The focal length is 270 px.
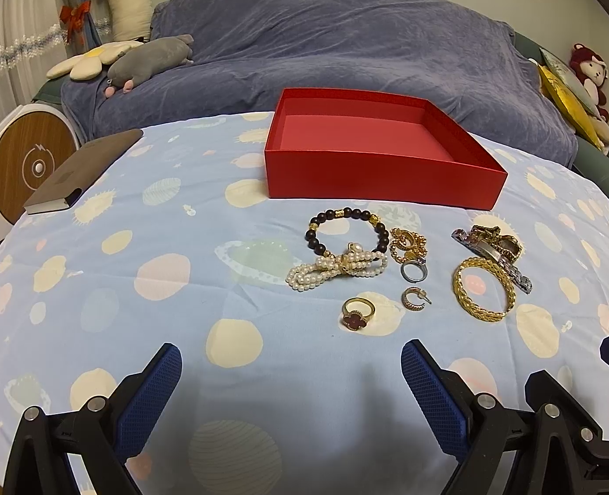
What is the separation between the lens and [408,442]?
10.9 cm

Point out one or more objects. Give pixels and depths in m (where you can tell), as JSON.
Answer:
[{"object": "pearl bow bracelet", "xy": [334, 270]}, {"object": "dark bead bracelet", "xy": [346, 234]}, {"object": "silver ring", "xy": [414, 271]}, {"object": "small hoop earring", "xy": [414, 300]}, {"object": "empty red box", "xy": [383, 181], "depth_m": 0.232}, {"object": "gold chain bangle", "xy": [482, 288]}]

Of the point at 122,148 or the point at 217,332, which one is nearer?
the point at 217,332

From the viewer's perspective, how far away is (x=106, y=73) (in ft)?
2.49

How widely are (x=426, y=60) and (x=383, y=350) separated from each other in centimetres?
128.6

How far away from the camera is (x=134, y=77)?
773 mm

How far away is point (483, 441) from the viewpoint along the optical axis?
4.5cm

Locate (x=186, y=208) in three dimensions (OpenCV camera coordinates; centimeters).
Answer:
(-11.3, -3.9, 24.3)

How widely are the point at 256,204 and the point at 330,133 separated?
0.18m

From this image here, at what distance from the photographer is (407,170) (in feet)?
0.73

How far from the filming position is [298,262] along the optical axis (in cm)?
19.6

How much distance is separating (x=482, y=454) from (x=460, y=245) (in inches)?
7.91

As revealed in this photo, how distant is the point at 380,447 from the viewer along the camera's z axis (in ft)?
0.36

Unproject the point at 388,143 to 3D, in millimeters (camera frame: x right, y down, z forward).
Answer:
(115, -143, 341)

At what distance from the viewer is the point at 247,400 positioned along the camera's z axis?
127 mm

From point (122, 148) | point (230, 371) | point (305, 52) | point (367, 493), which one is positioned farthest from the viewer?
point (305, 52)

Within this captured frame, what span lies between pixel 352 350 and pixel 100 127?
3.898ft

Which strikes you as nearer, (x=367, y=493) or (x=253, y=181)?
(x=367, y=493)
